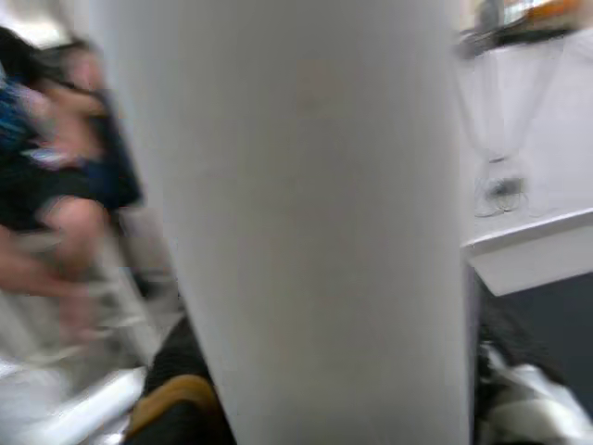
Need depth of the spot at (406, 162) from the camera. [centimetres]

About 5.0 centimetres

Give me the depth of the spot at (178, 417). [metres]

About 0.066 metres

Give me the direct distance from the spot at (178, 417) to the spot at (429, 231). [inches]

About 2.1 inches

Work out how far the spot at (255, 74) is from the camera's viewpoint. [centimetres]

About 4.5 centimetres

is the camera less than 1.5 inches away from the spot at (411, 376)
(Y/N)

N

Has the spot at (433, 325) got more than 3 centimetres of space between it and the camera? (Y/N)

Y

